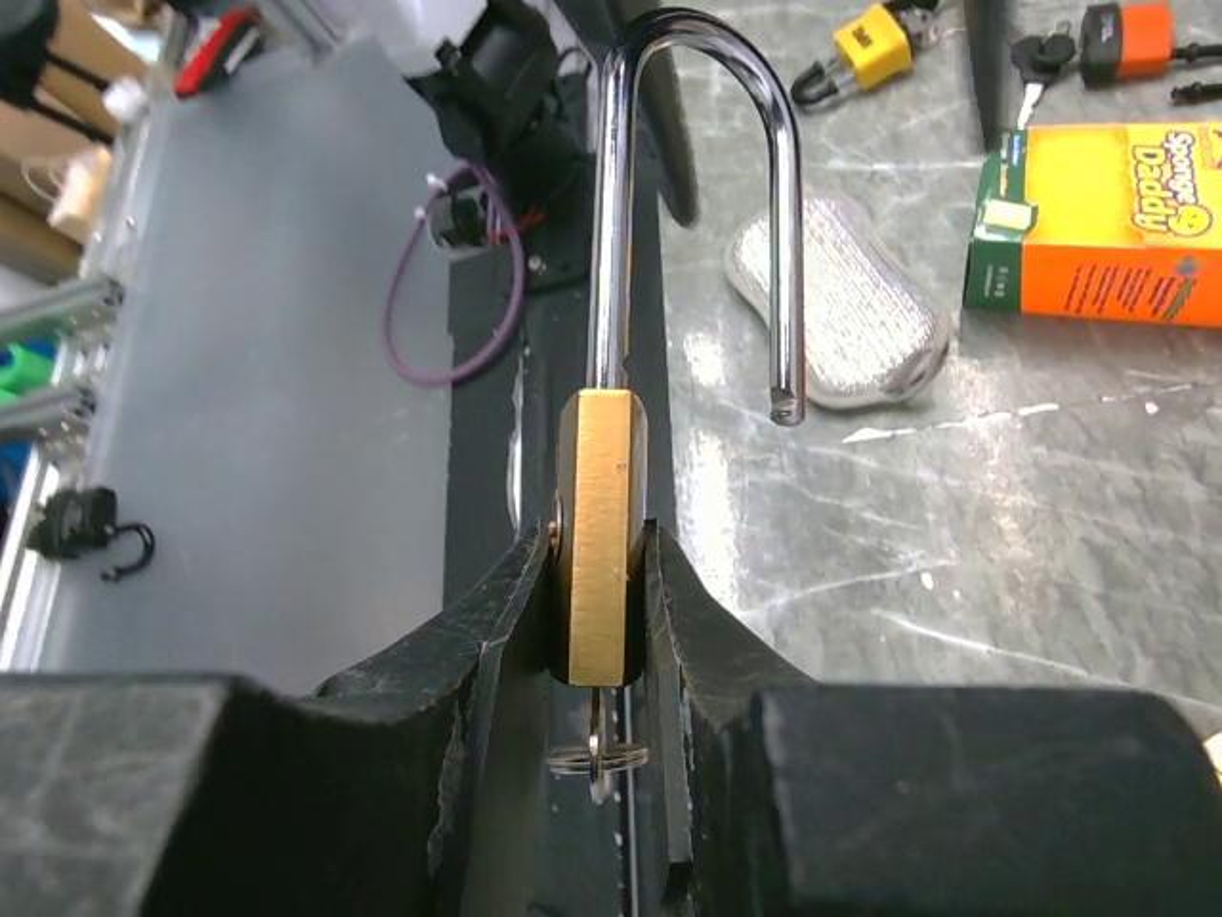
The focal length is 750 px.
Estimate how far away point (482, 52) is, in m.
0.444
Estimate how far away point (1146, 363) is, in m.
0.386
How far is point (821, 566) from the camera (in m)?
0.409
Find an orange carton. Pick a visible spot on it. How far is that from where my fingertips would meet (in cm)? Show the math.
Where the fingertips would meet: pixel (598, 548), depth: about 14.9 cm
Orange carton: pixel (1096, 214), depth: about 35.5 cm
Ahead = object depth - fingertip depth = 35.5 - 14.9 = 20.6 cm
Right of the fingertips: about 23.1 cm
Down from the fingertips: about -13.3 cm
Total distance = sqrt(ahead^2 + right^2 + down^2) = sqrt(20.6^2 + 23.1^2 + (-13.3)^2) = 33.7 cm
